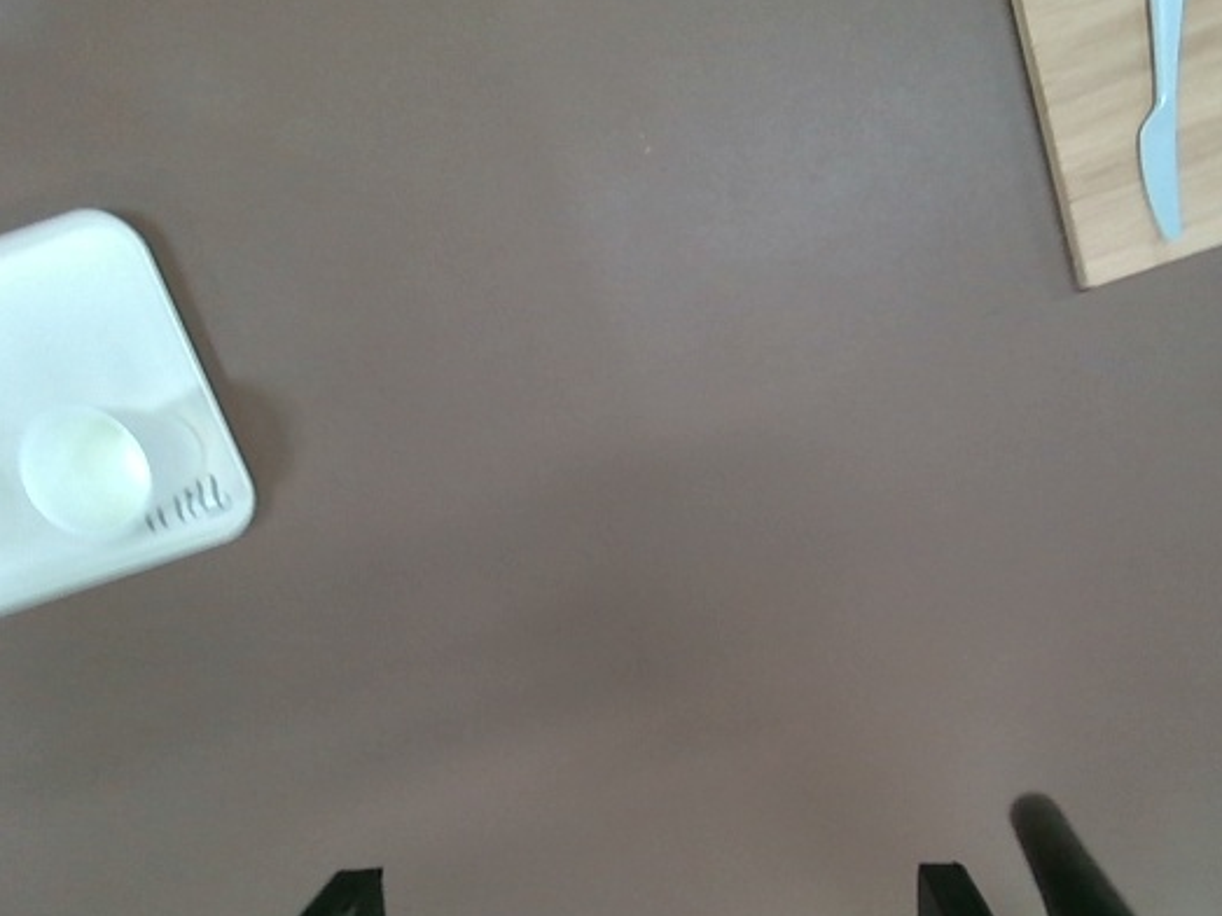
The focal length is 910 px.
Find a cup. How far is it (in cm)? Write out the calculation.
Position in the image: (85, 463)
Edges: (86, 410), (86, 536)
Span in the image = 536 - 410 = 126 px
True span ≈ 7.6 cm
Depth = focal length × true span / span in the image = 910 × 7.6 / 126 = 54.9 cm
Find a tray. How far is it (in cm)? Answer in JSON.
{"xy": [52, 290], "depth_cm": 58.0}
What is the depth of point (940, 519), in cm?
62.8
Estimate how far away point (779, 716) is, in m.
0.664
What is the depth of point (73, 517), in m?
0.538
